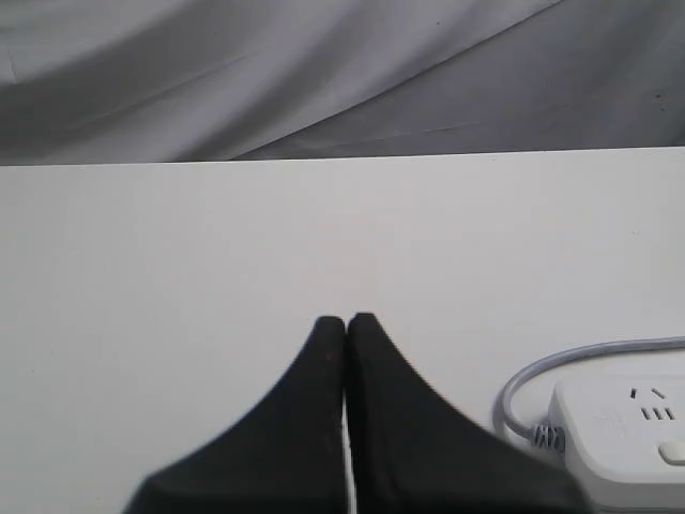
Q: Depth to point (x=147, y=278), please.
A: I'd estimate 0.464 m.
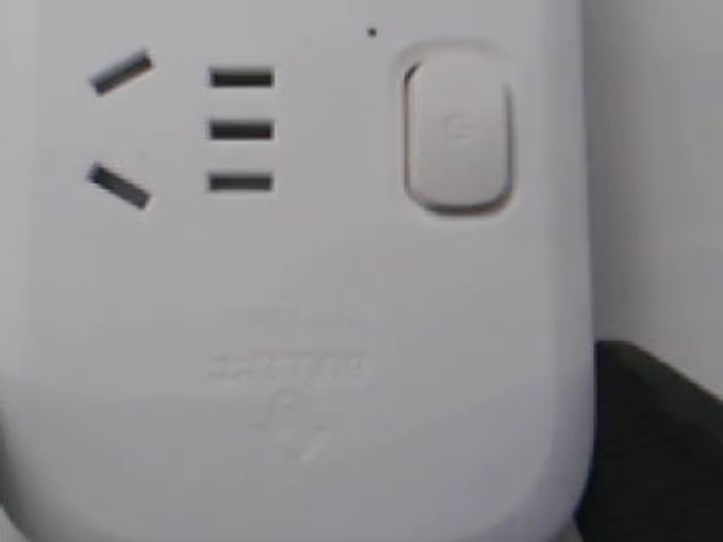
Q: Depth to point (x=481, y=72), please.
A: I'd estimate 0.115 m.
